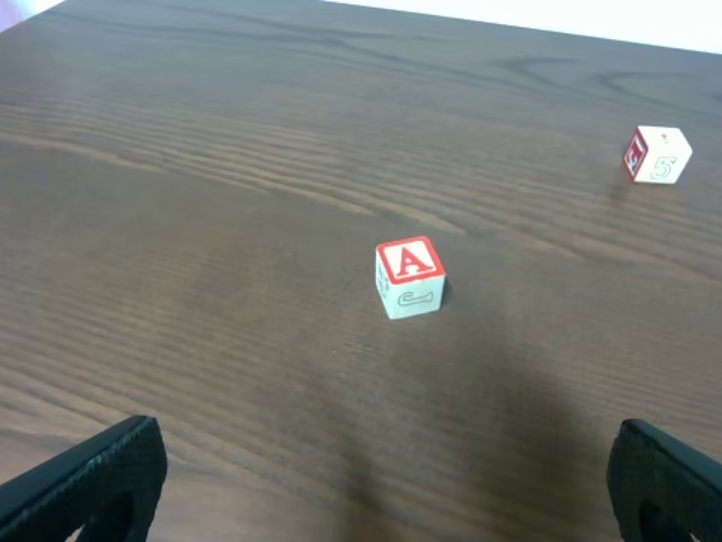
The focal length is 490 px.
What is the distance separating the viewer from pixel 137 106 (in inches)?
16.42

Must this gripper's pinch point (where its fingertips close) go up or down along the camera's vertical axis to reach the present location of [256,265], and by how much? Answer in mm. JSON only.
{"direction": "up", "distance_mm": 37}

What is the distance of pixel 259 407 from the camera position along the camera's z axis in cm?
23.4

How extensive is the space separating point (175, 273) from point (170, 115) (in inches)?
7.10

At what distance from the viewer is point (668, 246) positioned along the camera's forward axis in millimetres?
303

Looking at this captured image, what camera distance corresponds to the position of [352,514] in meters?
0.202

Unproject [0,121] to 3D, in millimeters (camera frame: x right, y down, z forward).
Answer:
(-290, -121, 403)

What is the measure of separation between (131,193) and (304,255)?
0.137 metres

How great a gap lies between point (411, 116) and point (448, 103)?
0.041 meters

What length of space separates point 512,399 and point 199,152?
0.927 ft

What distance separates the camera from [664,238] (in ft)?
1.010

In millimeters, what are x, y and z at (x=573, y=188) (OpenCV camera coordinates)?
(152, -58, 341)

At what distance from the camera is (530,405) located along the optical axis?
0.232 meters

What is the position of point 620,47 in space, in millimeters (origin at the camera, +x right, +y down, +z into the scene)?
(271, -234, 495)

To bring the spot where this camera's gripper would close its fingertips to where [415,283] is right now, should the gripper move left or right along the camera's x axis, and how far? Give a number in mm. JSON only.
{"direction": "right", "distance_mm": 25}

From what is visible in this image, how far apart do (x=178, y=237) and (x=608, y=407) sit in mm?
263

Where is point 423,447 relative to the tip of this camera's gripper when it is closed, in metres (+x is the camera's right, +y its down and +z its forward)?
(0.025, 0.046, 0.124)

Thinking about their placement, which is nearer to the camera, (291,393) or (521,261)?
(291,393)

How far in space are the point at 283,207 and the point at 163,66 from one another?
241 millimetres

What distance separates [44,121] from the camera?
403 mm

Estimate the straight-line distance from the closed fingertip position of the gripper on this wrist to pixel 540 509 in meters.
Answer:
0.144

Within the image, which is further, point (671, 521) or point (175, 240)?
point (175, 240)

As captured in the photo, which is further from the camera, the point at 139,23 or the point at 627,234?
the point at 139,23

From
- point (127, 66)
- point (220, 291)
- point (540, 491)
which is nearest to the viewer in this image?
point (540, 491)

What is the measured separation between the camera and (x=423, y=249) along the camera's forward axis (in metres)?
0.261

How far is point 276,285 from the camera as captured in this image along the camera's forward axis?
285mm

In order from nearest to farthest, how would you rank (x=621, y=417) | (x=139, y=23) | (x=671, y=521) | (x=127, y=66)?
(x=671, y=521), (x=621, y=417), (x=127, y=66), (x=139, y=23)
